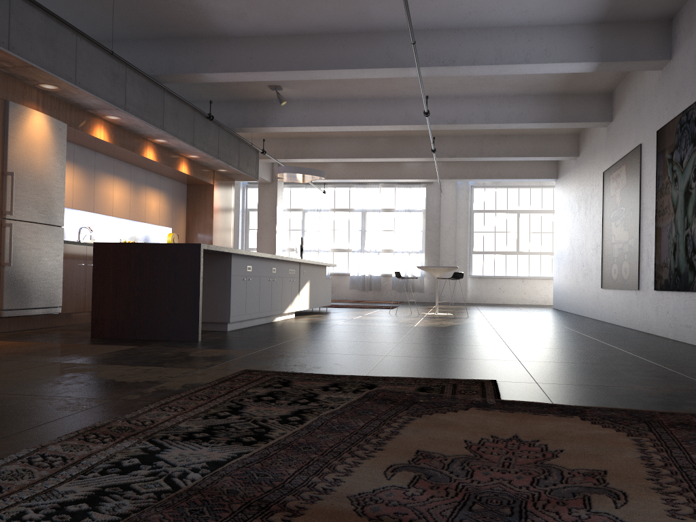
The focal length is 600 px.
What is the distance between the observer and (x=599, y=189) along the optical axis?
11.3m

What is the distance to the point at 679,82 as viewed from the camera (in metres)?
7.22

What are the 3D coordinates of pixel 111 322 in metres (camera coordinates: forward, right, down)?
(6.01, -2.62, 0.48)

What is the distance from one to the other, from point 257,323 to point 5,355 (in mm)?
3765

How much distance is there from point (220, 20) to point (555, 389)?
655 centimetres

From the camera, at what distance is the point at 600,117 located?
34.2ft

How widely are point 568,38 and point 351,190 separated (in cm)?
1251

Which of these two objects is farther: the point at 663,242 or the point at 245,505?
the point at 663,242

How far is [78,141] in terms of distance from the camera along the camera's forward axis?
812 centimetres

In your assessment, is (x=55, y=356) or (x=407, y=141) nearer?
(x=55, y=356)

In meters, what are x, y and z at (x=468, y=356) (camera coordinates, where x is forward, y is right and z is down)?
(5.14, 0.81, 0.70)

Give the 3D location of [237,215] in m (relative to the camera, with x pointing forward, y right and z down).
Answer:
(19.95, -4.51, -1.96)

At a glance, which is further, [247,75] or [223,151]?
[223,151]

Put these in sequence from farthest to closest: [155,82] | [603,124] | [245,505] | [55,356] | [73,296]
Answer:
[603,124], [155,82], [73,296], [55,356], [245,505]

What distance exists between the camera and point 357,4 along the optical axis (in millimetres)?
7274

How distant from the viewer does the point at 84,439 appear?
7.17 feet

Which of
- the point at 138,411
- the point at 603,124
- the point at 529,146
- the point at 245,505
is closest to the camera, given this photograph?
the point at 245,505

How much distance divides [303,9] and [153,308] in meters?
4.12

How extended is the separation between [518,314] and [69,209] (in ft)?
28.2

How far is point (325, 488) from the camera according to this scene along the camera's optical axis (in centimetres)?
173

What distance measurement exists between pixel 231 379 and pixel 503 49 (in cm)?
605

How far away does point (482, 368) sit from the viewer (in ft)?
14.5

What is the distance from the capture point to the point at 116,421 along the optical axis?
2.43 m
